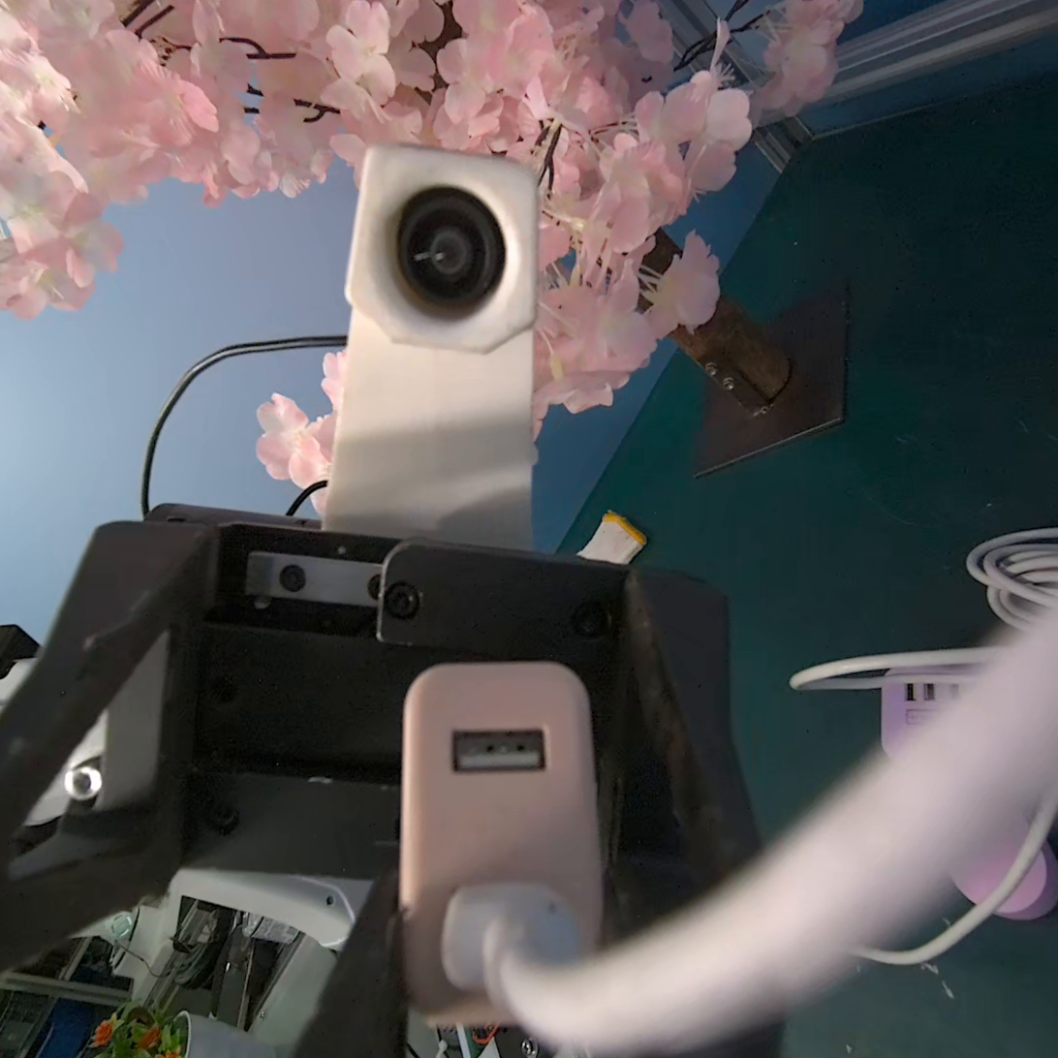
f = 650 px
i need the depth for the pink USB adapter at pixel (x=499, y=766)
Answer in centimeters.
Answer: 9.0cm
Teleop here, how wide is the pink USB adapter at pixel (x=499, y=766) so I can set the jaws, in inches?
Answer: 1.0in
